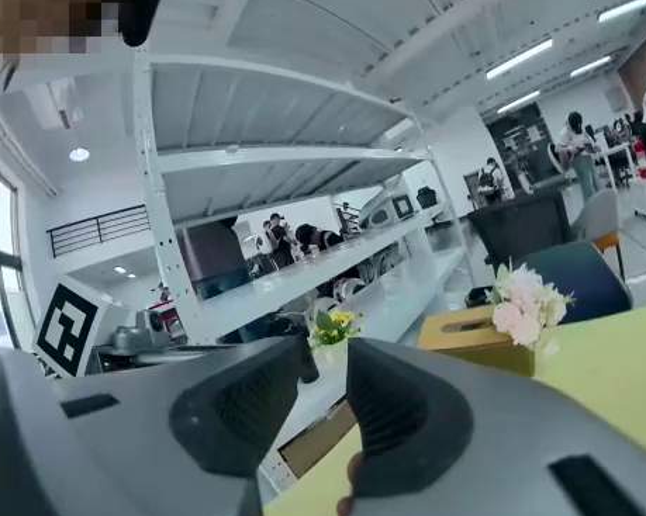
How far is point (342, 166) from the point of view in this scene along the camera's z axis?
110.5 centimetres

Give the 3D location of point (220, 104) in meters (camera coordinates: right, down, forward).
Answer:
(-0.476, -0.695, 0.773)

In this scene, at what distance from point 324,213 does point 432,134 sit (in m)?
3.423

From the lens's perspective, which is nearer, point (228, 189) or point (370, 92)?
point (228, 189)

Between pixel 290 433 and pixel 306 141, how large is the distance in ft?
5.571

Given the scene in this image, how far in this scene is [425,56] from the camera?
1.950 m

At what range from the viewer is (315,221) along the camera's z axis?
420.1 cm

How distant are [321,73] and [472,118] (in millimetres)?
4183

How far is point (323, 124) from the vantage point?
131.1 centimetres

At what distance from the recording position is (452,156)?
4315 mm

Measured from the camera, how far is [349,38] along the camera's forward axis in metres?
1.488

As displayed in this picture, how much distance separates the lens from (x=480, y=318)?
361 millimetres

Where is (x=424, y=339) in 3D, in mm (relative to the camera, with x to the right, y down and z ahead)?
(199, 164, 391)

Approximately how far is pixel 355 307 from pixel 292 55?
7.288 feet

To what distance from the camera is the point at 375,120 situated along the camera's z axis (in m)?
1.476

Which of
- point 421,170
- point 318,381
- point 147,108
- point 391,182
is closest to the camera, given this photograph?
point 147,108

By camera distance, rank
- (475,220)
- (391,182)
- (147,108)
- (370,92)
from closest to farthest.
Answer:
(147,108) → (475,220) → (391,182) → (370,92)

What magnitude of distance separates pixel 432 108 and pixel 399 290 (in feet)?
14.406

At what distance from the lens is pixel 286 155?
0.665m

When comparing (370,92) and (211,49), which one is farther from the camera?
(370,92)

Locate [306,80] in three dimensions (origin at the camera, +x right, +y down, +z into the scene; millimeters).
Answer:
(-79, -821, 794)

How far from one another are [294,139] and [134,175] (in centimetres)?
642.0

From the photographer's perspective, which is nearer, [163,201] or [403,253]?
[163,201]
